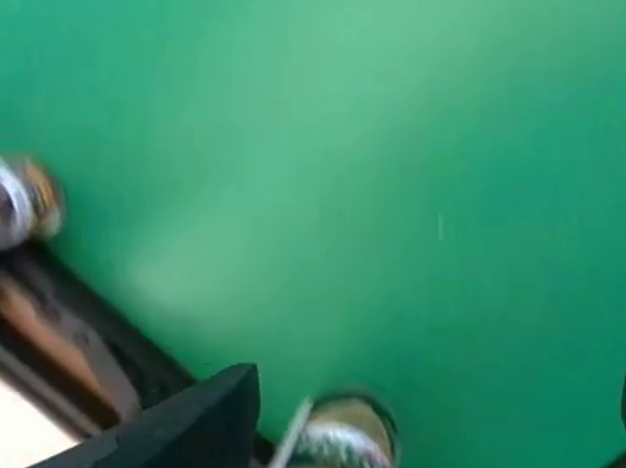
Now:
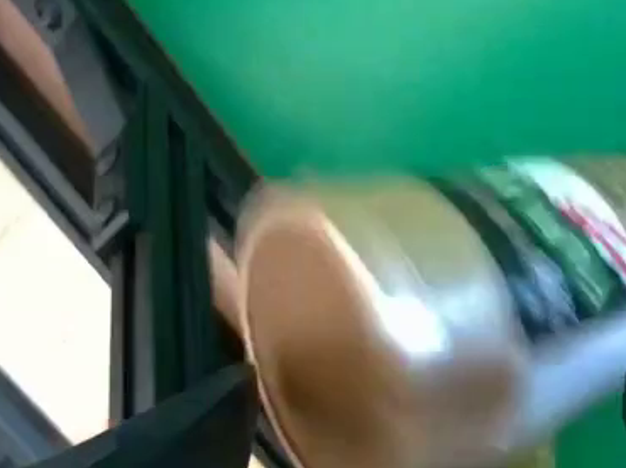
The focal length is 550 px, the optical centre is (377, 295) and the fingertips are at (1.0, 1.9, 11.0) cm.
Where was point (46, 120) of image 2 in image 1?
[75, 388]
